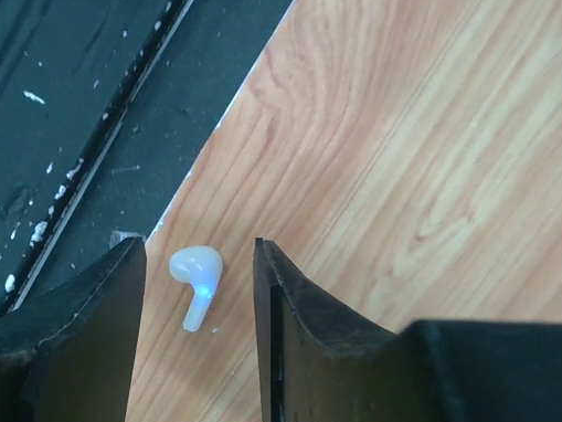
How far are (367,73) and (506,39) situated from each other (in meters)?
0.046

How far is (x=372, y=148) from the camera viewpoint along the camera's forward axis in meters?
0.169

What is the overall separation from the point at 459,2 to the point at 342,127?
0.184ft

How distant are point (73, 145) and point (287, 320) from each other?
12.0 cm

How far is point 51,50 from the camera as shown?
0.162 metres

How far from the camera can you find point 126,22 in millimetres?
162

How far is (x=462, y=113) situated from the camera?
0.553ft

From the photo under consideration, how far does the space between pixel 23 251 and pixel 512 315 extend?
6.97 inches

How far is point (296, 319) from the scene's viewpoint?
0.085 meters

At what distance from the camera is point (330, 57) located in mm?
166

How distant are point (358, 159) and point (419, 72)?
0.035 m

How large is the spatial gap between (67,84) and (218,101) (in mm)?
56

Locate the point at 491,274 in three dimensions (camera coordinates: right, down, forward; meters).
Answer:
(0.071, 0.021, 0.173)

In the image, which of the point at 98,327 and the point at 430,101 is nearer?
the point at 98,327

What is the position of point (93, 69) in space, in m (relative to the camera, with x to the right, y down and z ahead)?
(-0.068, -0.052, 0.163)

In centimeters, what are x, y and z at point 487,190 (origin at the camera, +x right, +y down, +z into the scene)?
(6.9, -0.7, 17.1)

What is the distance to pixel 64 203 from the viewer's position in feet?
0.557

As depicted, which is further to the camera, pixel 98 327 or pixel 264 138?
pixel 264 138

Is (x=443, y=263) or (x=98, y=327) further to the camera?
(x=443, y=263)

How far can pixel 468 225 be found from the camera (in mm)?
172

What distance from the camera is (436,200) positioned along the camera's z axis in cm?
17.1
